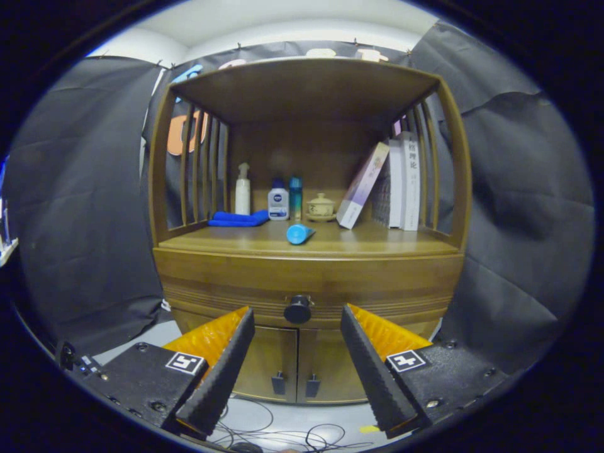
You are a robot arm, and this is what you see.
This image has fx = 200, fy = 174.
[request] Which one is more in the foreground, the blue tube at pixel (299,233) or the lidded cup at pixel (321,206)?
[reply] The blue tube is in front.
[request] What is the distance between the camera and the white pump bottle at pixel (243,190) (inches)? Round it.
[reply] It's about 26 inches away.
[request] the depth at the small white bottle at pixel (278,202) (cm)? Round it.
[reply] Estimated at 67 centimetres.
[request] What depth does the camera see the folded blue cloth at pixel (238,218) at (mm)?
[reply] Somewhere near 597 millimetres.
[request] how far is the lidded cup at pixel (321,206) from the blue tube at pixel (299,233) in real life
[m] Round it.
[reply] That's roughly 0.32 metres.
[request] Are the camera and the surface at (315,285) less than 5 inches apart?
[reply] No.
